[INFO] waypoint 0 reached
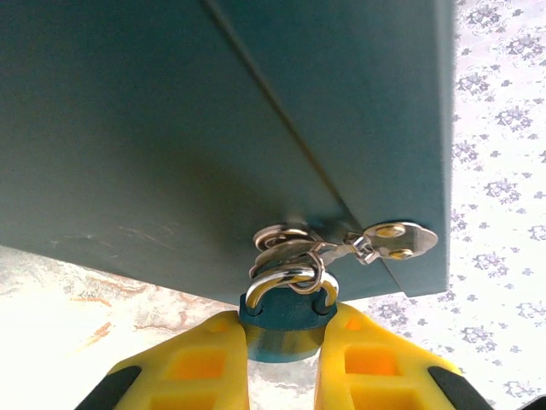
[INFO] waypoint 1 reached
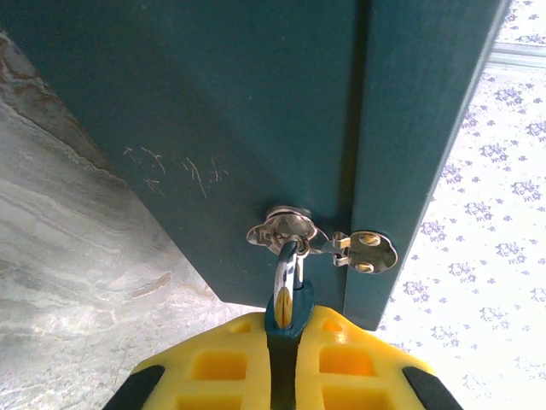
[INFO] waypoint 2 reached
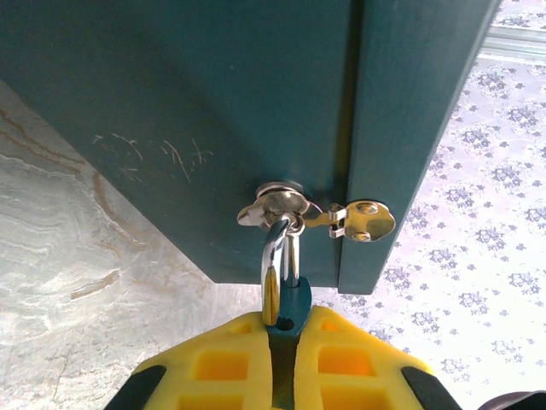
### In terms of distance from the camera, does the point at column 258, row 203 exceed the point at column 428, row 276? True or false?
False

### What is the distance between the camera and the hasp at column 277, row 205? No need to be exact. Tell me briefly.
The camera is 8 centimeters from the hasp at column 277, row 205.

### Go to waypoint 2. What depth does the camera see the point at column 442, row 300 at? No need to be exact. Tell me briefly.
That's 59 centimeters.

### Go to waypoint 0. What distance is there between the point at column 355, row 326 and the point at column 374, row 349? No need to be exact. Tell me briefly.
Best guess: 1 centimeter.

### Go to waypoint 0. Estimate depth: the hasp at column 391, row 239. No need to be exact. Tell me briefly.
It's roughly 8 centimeters from the lens.

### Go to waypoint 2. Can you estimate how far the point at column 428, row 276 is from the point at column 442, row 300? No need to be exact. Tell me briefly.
~5 centimeters

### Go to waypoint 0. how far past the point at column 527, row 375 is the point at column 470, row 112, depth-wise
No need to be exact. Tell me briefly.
Estimated 7 centimeters.

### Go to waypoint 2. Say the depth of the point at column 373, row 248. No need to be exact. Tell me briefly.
Looks like 10 centimeters.

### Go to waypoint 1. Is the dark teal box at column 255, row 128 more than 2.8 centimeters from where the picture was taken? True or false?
True

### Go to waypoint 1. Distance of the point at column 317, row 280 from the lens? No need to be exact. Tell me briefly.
Depth: 12 centimeters.

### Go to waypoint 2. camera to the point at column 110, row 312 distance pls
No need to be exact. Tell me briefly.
Its depth is about 16 centimeters.

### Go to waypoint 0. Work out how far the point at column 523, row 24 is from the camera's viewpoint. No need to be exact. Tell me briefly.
I'd say 53 centimeters.

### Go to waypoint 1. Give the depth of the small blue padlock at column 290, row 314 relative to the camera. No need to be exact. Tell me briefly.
8 centimeters.

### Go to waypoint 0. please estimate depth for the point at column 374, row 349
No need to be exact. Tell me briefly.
Its depth is about 7 centimeters.

